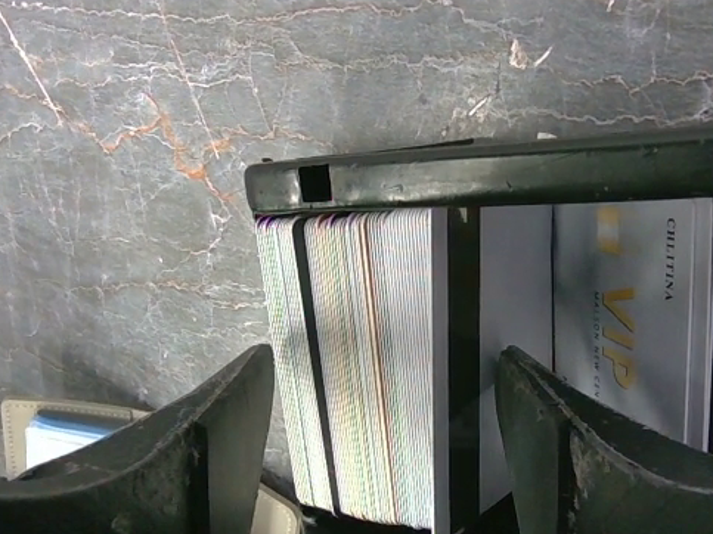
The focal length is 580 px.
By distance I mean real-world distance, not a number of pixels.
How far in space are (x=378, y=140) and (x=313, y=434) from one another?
95mm

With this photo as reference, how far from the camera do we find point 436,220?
4.54 inches

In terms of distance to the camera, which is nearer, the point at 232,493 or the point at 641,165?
the point at 641,165

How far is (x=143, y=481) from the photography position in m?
0.072

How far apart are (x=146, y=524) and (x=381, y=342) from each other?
67 mm

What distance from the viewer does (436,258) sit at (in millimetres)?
118

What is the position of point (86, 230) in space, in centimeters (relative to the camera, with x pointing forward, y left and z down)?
(27.3, 12.4, -1.6)

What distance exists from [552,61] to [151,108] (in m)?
0.155

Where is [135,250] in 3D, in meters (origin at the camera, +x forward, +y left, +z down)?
(0.259, 0.097, -0.007)

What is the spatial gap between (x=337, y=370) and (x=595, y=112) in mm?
98

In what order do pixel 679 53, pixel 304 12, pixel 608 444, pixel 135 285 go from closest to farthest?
pixel 608 444 < pixel 679 53 < pixel 304 12 < pixel 135 285

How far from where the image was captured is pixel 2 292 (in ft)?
1.050

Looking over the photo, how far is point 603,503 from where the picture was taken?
0.237 feet

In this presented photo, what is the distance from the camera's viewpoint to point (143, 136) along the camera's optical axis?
240mm

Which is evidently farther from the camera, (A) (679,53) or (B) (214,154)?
(B) (214,154)

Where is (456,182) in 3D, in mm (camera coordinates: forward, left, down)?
(98, -17, -14)

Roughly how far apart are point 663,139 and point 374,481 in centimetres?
10.2

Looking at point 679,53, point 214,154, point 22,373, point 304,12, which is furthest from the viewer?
point 22,373

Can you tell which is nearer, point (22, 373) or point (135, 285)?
point (135, 285)

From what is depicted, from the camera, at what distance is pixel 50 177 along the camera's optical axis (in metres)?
0.275

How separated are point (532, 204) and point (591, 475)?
0.043 metres

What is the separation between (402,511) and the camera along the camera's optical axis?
139 mm

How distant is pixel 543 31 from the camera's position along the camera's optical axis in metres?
0.157
